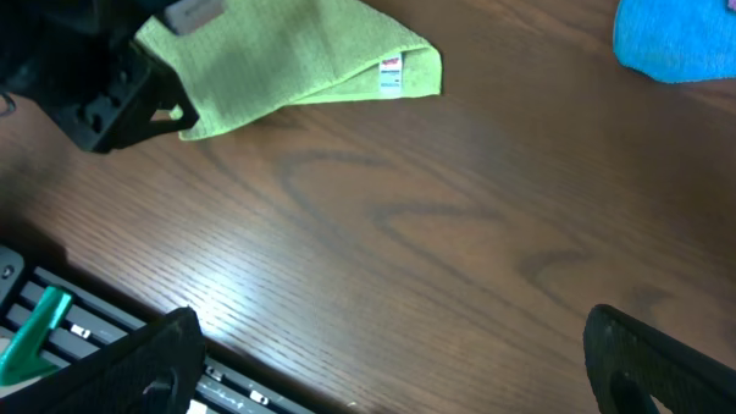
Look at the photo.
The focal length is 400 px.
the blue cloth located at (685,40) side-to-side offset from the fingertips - right: 27.6 centimeters
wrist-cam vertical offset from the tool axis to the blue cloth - up: 4.8 centimeters
